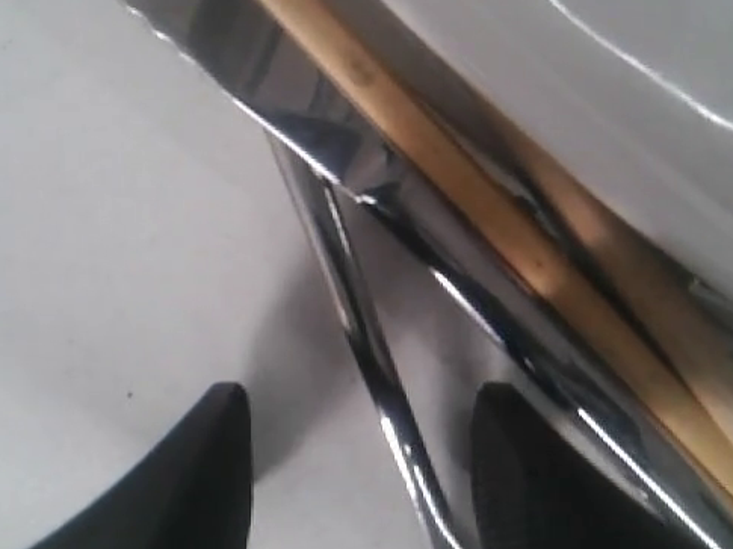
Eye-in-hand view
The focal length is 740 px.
the spot at [284, 120] camera range (cm)	11.7
Distance (the spot at [15, 46], the spot at [612, 251]) (cm)	10.1
the spot at [174, 545] vs the spot at [15, 46] farther	spot at [15, 46]
the spot at [80, 105] distance from lens (cm)	11.9
3D distance between the spot at [479, 392] and the spot at [174, 545] (cm)	5.4
the spot at [479, 392] depth (cm)	11.5
the spot at [612, 251] depth (cm)	11.8
direct distance the spot at [284, 120]–the spot at [80, 105] (cm)	3.4
